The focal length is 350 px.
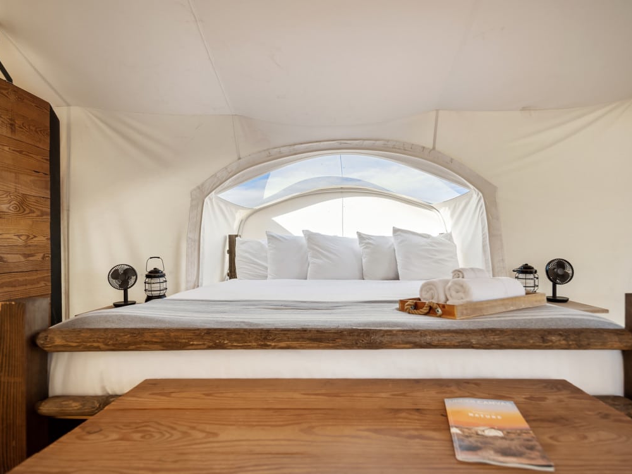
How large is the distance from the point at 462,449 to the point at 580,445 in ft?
0.83

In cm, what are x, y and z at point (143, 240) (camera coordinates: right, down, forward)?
(-132, 3, 273)

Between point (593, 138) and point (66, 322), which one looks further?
point (593, 138)

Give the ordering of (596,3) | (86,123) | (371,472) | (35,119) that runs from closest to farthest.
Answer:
(371,472), (596,3), (35,119), (86,123)

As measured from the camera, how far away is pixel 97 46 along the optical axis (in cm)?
218

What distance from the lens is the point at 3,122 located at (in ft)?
6.71

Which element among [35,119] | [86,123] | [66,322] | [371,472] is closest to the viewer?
[371,472]

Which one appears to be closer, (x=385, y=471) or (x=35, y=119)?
(x=385, y=471)

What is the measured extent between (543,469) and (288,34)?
2.21 m

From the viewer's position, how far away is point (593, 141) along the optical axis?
2.45 m

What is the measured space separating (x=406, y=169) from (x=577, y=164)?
4.14 feet

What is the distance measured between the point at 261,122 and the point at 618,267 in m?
2.83

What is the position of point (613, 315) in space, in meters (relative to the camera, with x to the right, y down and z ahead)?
(2.11, 0.55, 2.36)

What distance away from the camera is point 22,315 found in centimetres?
116

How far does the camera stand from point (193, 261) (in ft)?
9.01

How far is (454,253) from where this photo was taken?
284cm

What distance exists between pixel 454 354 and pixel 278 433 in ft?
2.07

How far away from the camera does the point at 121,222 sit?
271cm

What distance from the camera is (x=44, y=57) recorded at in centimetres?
227

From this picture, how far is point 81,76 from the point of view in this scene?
2.38 meters

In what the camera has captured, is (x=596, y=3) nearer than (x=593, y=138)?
Yes

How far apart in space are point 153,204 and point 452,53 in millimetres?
2349

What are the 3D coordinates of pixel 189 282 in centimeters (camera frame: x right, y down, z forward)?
(-97, 35, 273)
